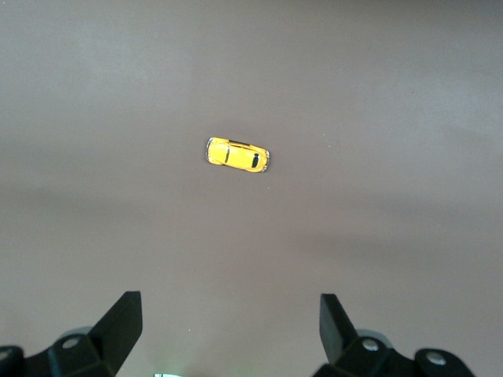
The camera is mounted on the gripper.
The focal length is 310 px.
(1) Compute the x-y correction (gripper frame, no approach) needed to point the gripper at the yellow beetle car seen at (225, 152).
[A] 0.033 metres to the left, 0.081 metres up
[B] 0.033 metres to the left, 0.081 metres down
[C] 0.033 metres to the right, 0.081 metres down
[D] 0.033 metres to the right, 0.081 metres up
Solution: [A]
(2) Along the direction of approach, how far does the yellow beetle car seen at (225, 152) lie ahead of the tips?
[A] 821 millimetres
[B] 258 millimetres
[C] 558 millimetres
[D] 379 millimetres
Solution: [D]
